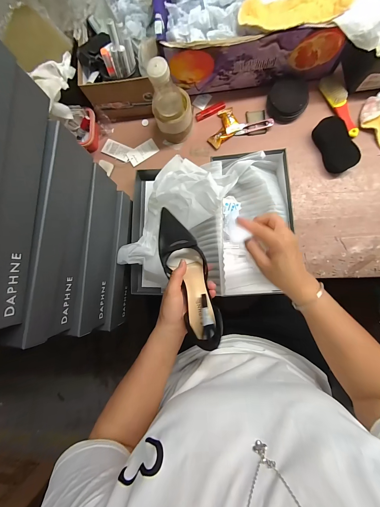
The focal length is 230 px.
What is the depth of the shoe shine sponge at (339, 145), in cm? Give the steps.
Opposite edges: (320, 121), (348, 169)
Real size across the view: about 13.0 cm
Size in the image = sqrt((348 - 320)^2 + (169 - 121)^2) = 56 px
Depth = focal length * real size / size in the image = 230 * 13.0 / 56 = 53.4 cm
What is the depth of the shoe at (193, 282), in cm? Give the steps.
Opposite edges: (162, 208), (215, 349)
Real size across the view: about 25.6 cm
Size in the image = sqrt((215 - 162)^2 + (349 - 208)^2) = 151 px
Depth = focal length * real size / size in the image = 230 * 25.6 / 151 = 39.0 cm
